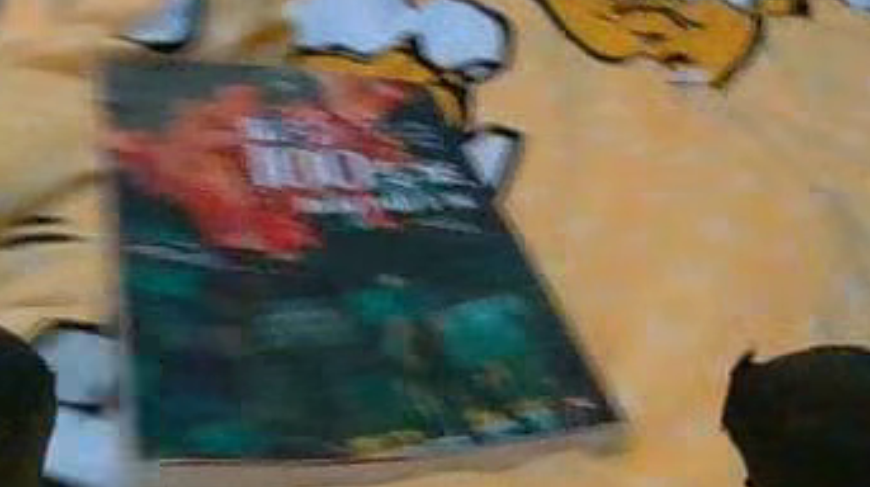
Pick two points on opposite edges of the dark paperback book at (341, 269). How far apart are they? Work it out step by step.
Physical size ≈ 13.0 cm
Endpoints: (117, 281), (530, 259)
Size in the image = sqrt((530 - 117)^2 + (281 - 259)^2) = 414 px
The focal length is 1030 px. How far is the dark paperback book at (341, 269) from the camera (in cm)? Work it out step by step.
Depth = focal length * physical size / size in the image = 1030 * 13.0 / 414 = 32.3 cm
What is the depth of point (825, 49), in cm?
46.5
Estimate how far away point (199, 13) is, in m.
0.388
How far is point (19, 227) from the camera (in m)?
0.303
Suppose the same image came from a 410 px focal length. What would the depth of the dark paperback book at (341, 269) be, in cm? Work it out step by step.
Depth = focal length * physical size / size in the image = 410 * 13.0 / 414 = 12.9 cm
